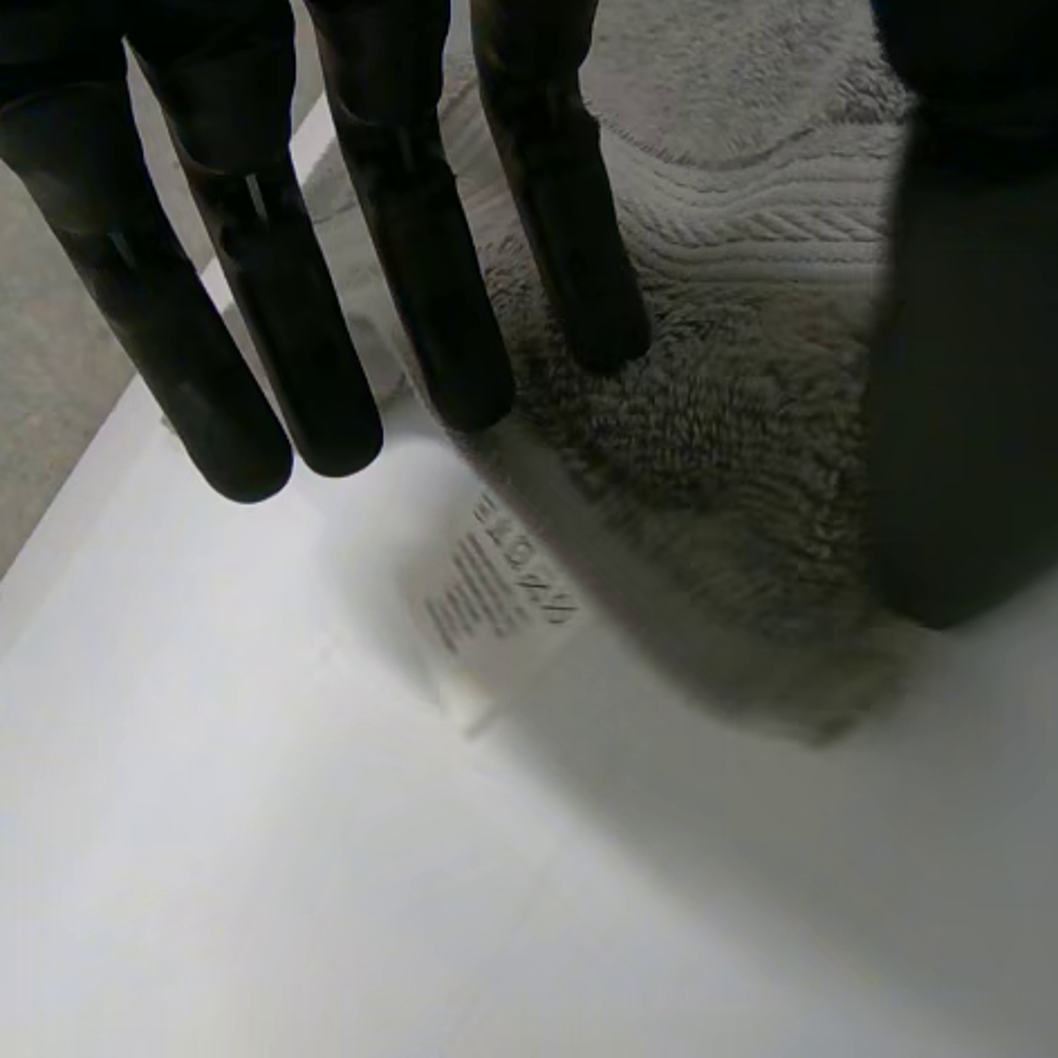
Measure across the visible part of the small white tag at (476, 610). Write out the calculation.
Physical size ≈ 3.1 cm
Edge pixels: (431, 656), (541, 547)
Size in pixels = √((541 − 431)² + (656 − 547)²) = 155 px
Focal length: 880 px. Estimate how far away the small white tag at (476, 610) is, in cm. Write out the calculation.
Depth = focal length × physical size / size in pixels = 880 × 3.1 / 155 = 17.6 cm
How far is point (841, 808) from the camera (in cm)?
10.3
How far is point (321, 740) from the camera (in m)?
0.189
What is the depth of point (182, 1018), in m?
0.177
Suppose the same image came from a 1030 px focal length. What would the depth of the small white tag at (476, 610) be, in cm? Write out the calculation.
Depth = focal length × physical size / size in pixels = 1030 × 3.1 / 155 = 20.6 cm
